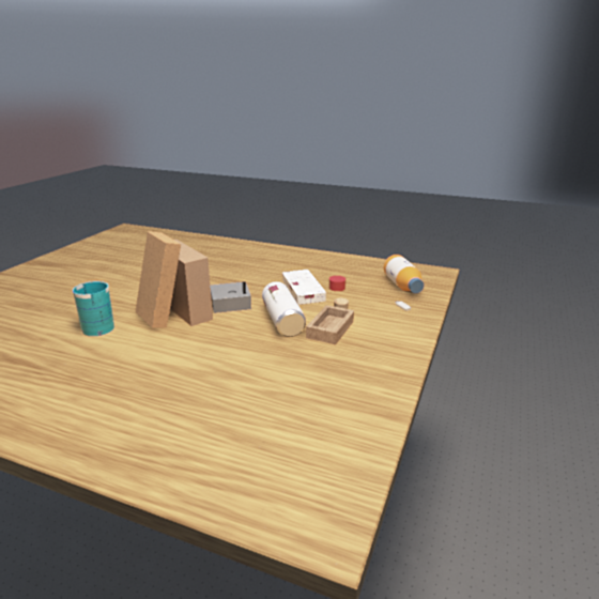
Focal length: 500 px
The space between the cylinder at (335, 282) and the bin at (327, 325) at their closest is 11.8 cm.
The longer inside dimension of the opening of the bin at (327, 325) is 7.9 cm.
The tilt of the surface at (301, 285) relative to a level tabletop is 0 degrees.
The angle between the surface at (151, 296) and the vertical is 16 degrees.
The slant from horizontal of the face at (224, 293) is 3 degrees.
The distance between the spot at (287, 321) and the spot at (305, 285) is 19.0 cm.
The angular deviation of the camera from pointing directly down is 65 degrees.
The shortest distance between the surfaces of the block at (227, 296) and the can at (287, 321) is 2.1 cm.
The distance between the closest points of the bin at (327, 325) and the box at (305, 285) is 6.3 cm.
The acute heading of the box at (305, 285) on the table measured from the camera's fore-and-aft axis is 16 degrees.
